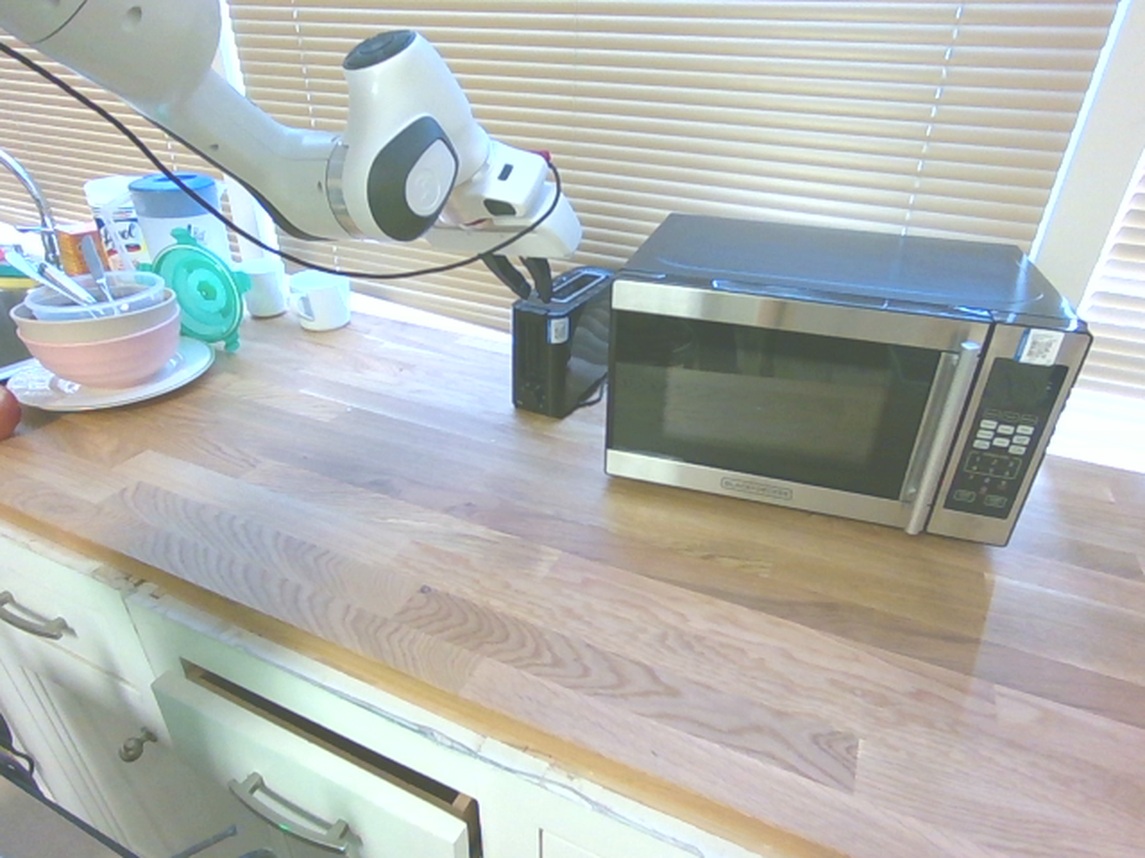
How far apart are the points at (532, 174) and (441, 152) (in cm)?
10.6
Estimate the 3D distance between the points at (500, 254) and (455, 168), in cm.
19.6
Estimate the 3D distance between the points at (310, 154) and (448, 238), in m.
0.213
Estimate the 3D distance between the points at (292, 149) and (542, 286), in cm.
31.1
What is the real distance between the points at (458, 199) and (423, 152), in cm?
9.8
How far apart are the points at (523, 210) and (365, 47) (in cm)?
18.7
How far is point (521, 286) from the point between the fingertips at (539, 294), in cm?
2.4
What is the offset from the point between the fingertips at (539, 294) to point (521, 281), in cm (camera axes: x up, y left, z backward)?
1.4, 2.2, 0.9
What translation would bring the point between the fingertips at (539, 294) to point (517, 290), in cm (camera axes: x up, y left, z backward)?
0.2, 2.6, 1.2
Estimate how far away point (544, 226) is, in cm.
70.0
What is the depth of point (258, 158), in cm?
60.4
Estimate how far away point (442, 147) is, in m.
0.608
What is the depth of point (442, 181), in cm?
61.5
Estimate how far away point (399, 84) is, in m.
0.582
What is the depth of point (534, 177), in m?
0.681
